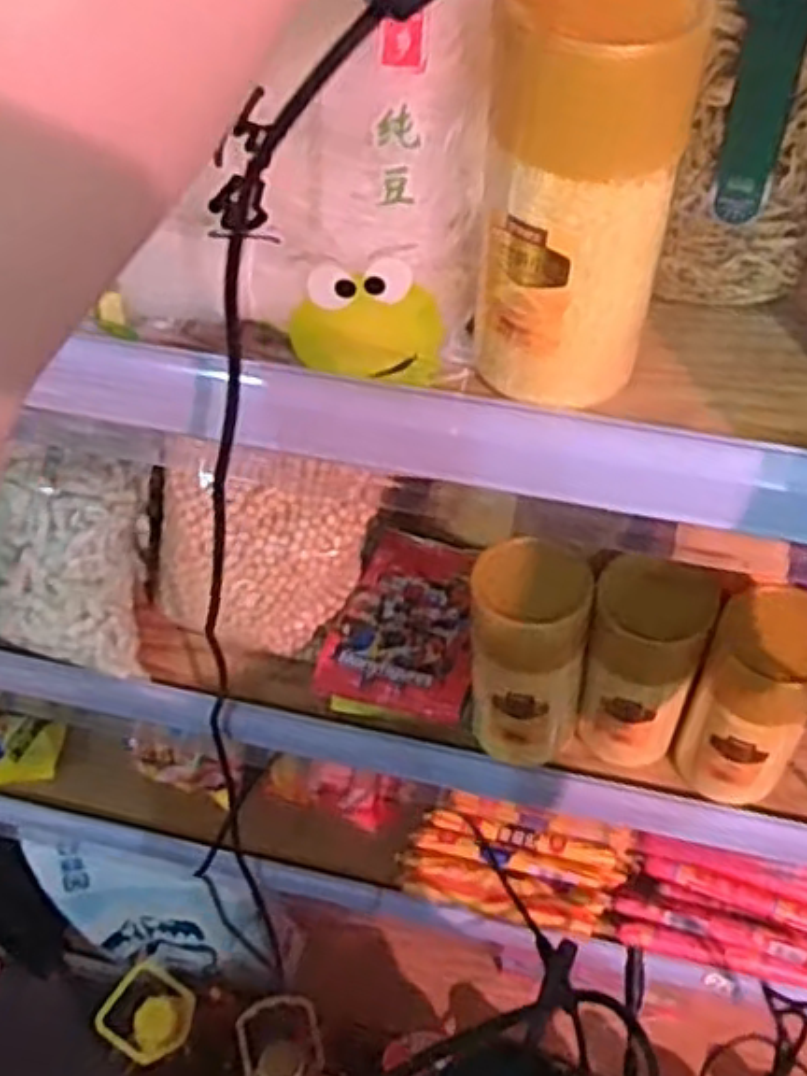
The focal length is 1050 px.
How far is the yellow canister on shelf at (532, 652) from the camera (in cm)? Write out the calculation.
Edges: (538, 539), (507, 762)
Real size ≈ 12.7 cm
Apparent size = √((538 - 507)² + (762 - 539)²) = 225 px
Depth = focal length × real size / apparent size = 1050 × 12.7 / 225 = 59.3 cm
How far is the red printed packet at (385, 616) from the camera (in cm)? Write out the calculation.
Edges: (394, 528), (394, 719)
Real size ≈ 12.0 cm
Apparent size = 719 - 528 = 191 px
Depth = focal length × real size / apparent size = 1050 × 12.0 / 191 = 66.0 cm
